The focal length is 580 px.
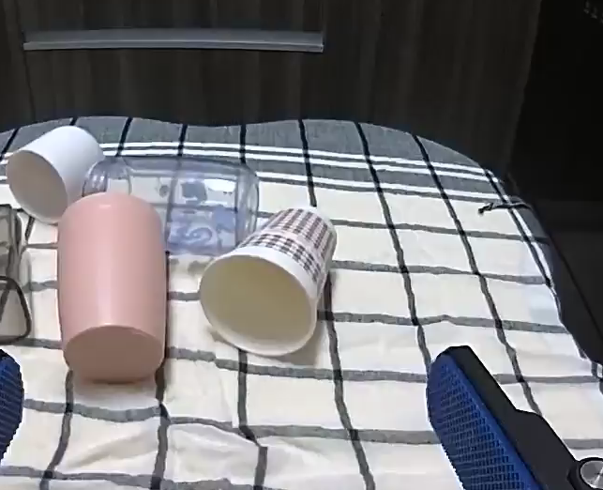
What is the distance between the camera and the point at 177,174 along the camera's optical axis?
402 millimetres

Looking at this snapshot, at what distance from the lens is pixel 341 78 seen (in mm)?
1075

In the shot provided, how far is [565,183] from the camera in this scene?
90.9 cm

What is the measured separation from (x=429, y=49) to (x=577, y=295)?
0.522 meters

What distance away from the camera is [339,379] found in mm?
347

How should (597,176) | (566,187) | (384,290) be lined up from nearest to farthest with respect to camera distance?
(384,290) → (597,176) → (566,187)

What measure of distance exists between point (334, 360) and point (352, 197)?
0.612ft

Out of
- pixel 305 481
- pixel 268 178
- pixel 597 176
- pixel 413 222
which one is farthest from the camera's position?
pixel 597 176

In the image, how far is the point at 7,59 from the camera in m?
1.020

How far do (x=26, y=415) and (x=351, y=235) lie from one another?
0.909 ft

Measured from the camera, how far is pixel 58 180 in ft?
1.366

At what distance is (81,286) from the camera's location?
0.317m

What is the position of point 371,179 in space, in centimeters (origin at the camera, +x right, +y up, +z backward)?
(6.5, 5.9, -53.0)

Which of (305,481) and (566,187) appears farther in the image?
(566,187)

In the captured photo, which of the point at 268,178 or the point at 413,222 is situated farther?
the point at 268,178

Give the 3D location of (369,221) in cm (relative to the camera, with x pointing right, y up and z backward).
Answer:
(5.7, 1.9, -47.9)

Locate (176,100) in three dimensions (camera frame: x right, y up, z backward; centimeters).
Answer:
(-24.3, 28.2, -109.5)

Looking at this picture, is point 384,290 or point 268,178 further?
point 268,178

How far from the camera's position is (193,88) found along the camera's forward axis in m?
1.080

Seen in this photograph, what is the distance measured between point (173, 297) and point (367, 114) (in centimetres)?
81.3

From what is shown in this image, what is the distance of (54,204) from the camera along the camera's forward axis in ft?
1.419

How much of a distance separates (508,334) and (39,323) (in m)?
0.321

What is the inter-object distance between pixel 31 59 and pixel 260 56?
46.3cm
